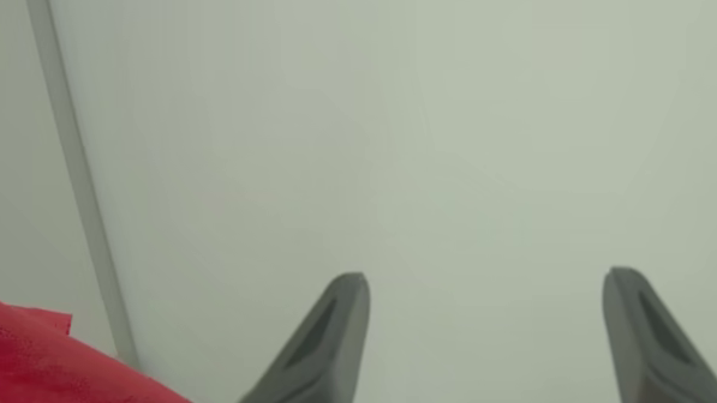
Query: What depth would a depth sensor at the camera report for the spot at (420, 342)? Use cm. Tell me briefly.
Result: About 75.6 centimeters from the camera.
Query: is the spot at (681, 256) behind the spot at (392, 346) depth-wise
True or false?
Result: False.
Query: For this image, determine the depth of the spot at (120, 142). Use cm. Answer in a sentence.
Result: It's about 94.0 centimeters away.
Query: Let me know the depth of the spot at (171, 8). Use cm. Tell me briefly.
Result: 85.0 centimeters, roughly.
